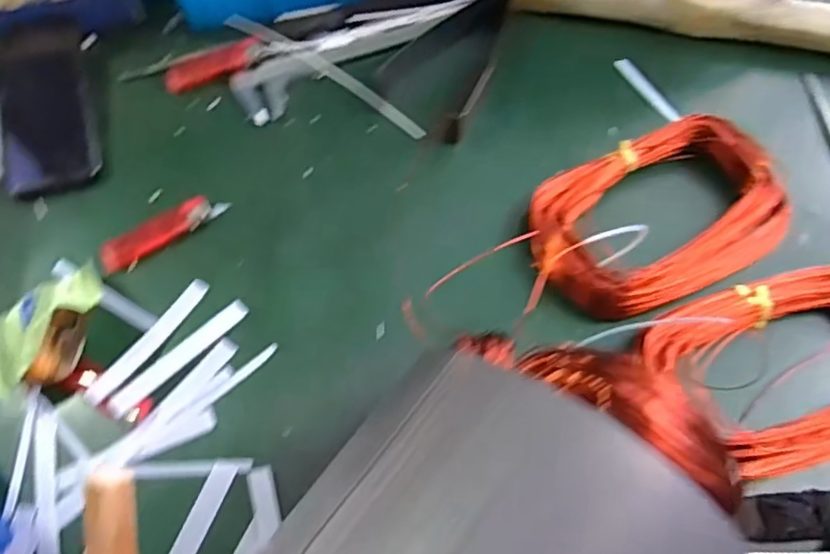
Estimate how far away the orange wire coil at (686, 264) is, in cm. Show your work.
Edge pixels: (534, 289), (777, 174)
True size across the view ≈ 19.0 cm
Apparent size = √((777 - 534)² + (289 - 174)²) = 269 px
Focal length ≈ 600 px
Distance = focal length · true size / apparent size = 600 · 19.0 / 269 = 42.4 cm
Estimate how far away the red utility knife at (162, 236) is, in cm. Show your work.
Edge pixels: (100, 271), (225, 204)
True size across the view ≈ 10.7 cm
Apparent size = √((225 - 100)² + (271 - 204)²) = 142 px
Distance = focal length · true size / apparent size = 600 · 10.7 / 142 = 45.2 cm
